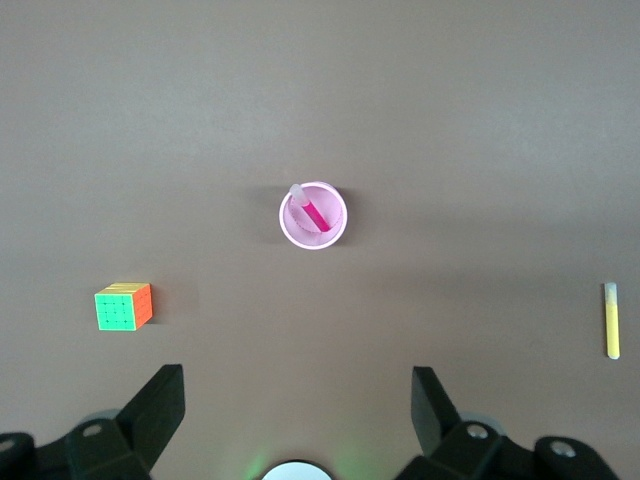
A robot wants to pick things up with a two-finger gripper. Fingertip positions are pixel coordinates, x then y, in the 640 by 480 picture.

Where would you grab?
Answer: [[327, 177], [342, 239]]

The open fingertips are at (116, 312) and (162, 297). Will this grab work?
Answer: No

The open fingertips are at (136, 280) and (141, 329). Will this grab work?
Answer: Yes

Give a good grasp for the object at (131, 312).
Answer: [[109, 283], [142, 327]]

